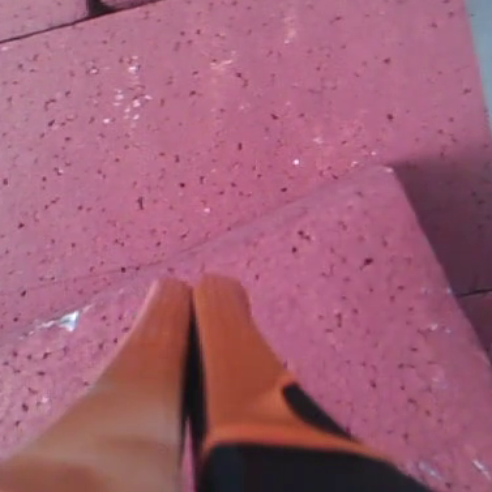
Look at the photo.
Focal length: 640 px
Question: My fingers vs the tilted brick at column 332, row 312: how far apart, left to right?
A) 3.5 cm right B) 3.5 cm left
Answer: A

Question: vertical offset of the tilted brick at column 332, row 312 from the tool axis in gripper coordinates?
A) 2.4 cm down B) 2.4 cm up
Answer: A

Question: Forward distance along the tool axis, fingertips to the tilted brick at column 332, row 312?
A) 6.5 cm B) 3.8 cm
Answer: B

